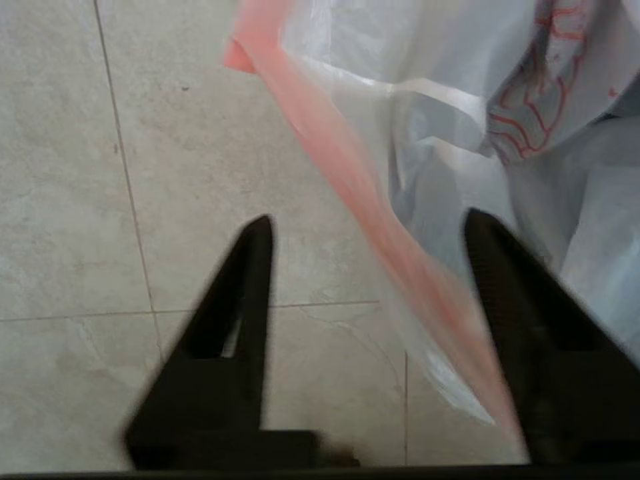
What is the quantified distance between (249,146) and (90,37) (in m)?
0.18

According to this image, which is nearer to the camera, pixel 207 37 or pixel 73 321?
pixel 207 37

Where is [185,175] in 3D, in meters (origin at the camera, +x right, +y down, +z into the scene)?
(-0.146, -0.071, 0.476)

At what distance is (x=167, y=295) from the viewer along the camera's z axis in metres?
0.52

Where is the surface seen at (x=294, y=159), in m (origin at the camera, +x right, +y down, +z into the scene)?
(-0.027, -0.088, 0.473)

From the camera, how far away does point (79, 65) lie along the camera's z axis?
1.453 feet

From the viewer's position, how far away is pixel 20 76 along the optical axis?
44.6 cm

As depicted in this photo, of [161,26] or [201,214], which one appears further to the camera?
[201,214]

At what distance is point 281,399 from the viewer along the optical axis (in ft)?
1.83

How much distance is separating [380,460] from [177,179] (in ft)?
1.48

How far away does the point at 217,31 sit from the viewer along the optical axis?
43.4cm

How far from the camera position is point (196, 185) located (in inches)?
18.88

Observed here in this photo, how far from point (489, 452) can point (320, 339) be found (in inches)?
11.63

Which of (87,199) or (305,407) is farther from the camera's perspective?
(305,407)

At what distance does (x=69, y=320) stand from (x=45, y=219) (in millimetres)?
125

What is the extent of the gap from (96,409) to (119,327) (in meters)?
0.13

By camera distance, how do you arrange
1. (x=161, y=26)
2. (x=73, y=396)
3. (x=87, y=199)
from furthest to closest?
1. (x=73, y=396)
2. (x=87, y=199)
3. (x=161, y=26)

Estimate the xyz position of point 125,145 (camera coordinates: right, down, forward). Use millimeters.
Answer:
(-206, -101, 467)

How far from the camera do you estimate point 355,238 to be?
1.630 ft

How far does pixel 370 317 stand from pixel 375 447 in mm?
196

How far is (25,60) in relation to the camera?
44.1 centimetres

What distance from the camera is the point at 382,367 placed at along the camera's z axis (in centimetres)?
54.6

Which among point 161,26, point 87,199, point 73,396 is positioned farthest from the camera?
point 73,396
